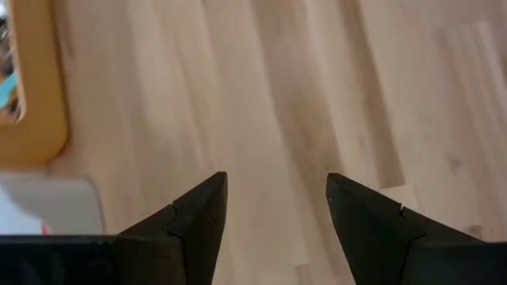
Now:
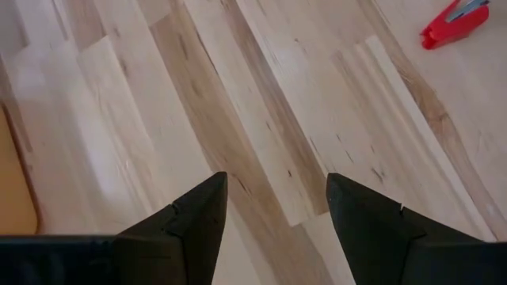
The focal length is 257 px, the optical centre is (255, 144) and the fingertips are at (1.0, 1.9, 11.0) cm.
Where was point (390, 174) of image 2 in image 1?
[466, 163]
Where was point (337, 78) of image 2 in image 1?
[434, 57]
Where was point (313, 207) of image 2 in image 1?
[378, 179]
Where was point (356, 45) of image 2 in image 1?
[464, 26]
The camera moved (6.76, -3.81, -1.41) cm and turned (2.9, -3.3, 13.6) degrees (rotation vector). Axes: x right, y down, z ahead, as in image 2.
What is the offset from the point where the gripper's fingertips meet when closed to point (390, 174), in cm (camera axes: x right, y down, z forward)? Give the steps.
In image 1: (466, 163)
Lens distortion: small
With the camera's turn undone = (466, 163) rotated by (-2.9, 3.3, -13.6) degrees = (492, 123)
Parallax in x = 492 − 390 = 102 px
Pixels from centre = 492 − 255 = 237 px
Depth = (focal length × move right − pixels from centre × move ahead) / parallax = (257 × 6.76 − 237 × (-1.41)) / 102 = (1737.32 − (-334.17)) / 102 = 2071.49 / 102 = 20.3 cm
Right of the camera = (x − centre x) × depth / focal length = (390 − 255) × 20.3 / 257 = 10.7 cm
Down from the camera = (y − centre y) × depth / focal length = (174 − 144) × 20.3 / 257 = 2.4 cm
Offset = (right, down, depth) − fingertips = (10.7, 2.4, 20.3) − (1.0, 1.9, 11.0) = (9.7, 0.5, 9.3) cm
If I closed now, would that point be between the fingertips? no
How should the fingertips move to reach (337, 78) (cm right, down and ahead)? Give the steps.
In image 1: (434, 57)
Lens distortion: small
With the camera's turn undone = (434, 57) rotated by (-2.9, 3.3, -13.6) degrees = (428, 26)
Parallax in x = 428 − 337 = 91 px
Pixels from centre = 428 − 255 = 173 px
Depth = (focal length × move right − pixels from centre × move ahead) / parallax = (257 × 6.76 − 173 × (-1.41)) / 91 = (1737.32 − (-243.93)) / 91 = 1981.25 / 91 = 21.8 cm
Right of the camera = (x − centre x) × depth / focal length = (337 − 255) × 21.8 / 257 = 7.0 cm
Down from the camera = (y − centre y) × depth / focal length = (78 − 144) × 21.8 / 257 = -5.6 cm
Offset = (right, down, depth) − fingertips = (7.0, -5.6, 21.8) − (1.0, 1.9, 11.0) = (6.0, -7.5, 10.8) cm
If I closed now, would that point be between the fingertips? no
